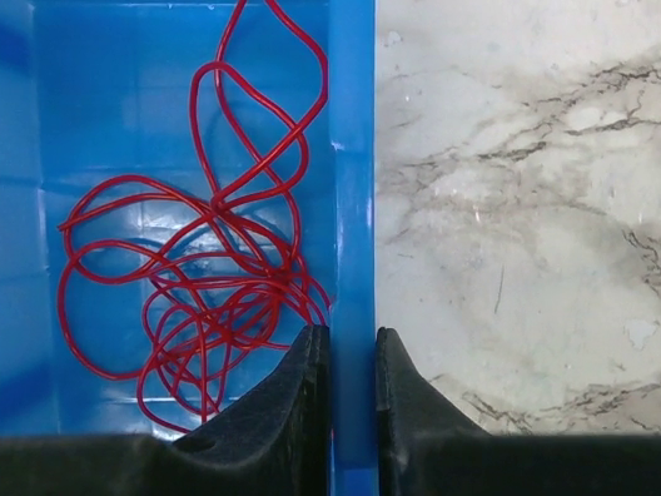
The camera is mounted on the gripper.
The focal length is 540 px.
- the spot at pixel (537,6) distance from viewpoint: 23.1 cm
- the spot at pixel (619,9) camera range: 23.0 cm
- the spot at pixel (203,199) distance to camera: 23.7 cm
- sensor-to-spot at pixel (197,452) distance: 6.9 cm
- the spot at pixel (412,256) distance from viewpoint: 23.9 cm
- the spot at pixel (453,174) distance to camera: 23.7 cm
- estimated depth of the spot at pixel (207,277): 23.8 cm
